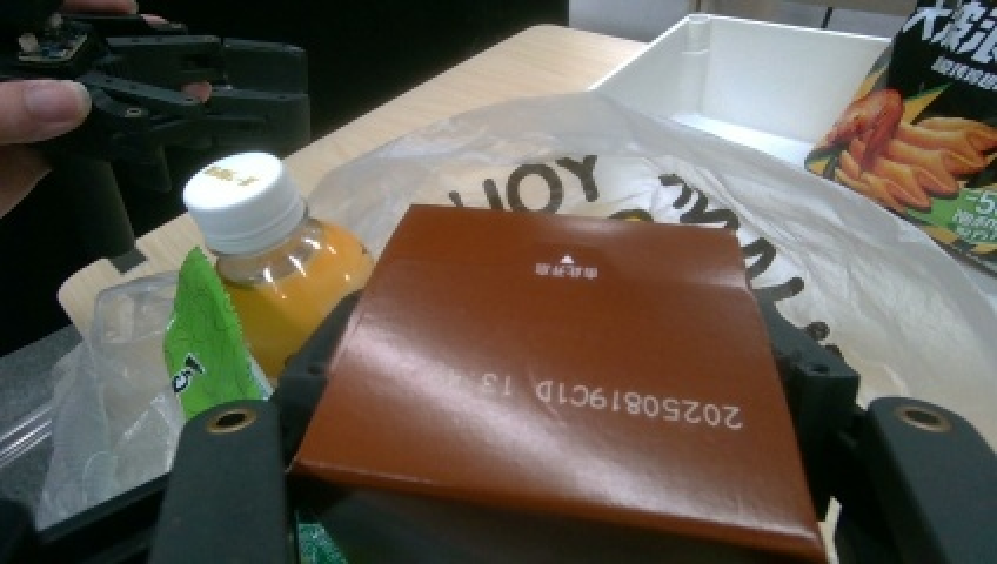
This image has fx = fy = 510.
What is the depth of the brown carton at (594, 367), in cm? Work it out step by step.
Real size ≈ 6.2 cm
Opposite edges: (348, 328), (785, 398)
Apparent size = sqrt((785 - 348)^2 + (398 - 328)^2) = 443 px
Distance = focal length * real size / apparent size = 510 * 6.2 / 443 = 7.1 cm
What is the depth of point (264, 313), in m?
0.157
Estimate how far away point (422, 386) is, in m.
0.070
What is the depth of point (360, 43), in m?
1.279
